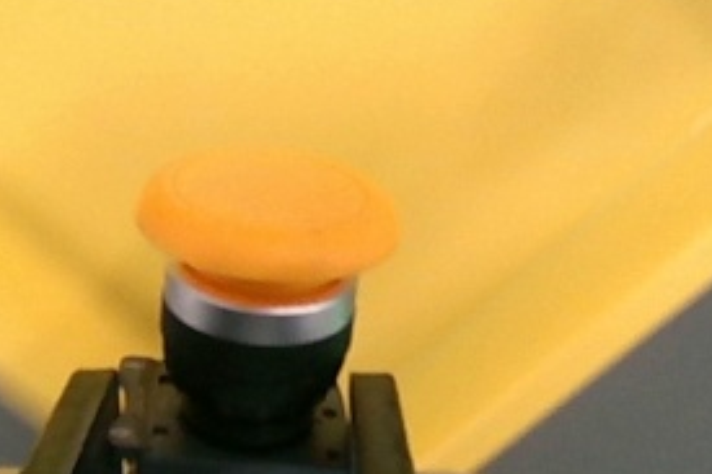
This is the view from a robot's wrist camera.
How wide does the orange-yellow-capped button measure, in millimeters?
=> 38
How much distance separates the camera from the orange-yellow-capped button, in millimeters?
=> 144
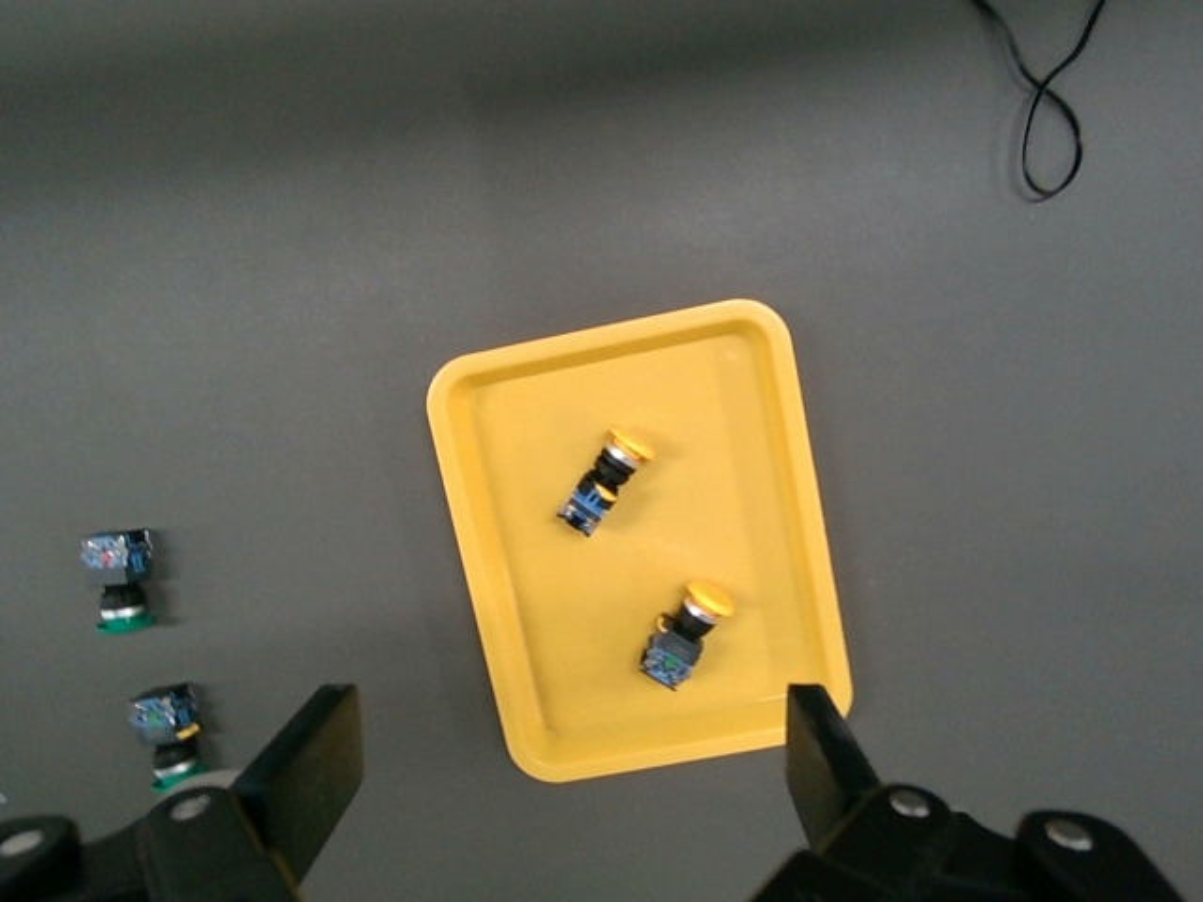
How wide does the yellow tray measure, in millimeters?
=> 264
How much distance separates the camera from the yellow tray, in millimeters?
=> 544
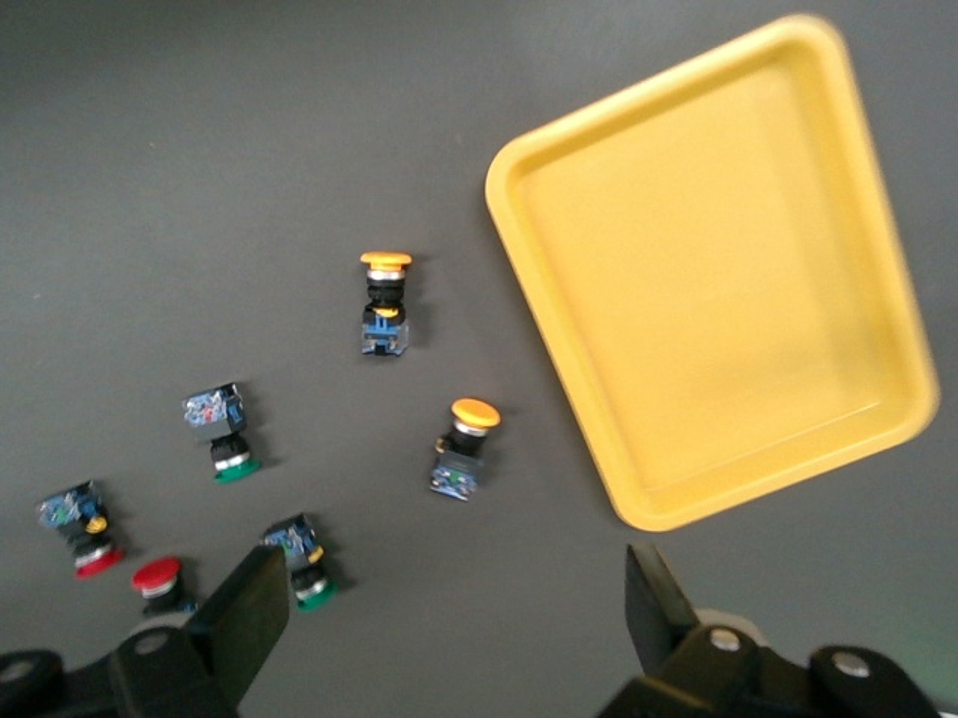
How much distance separates the camera from the red button near (x=157, y=572), in millimeters?
=> 518
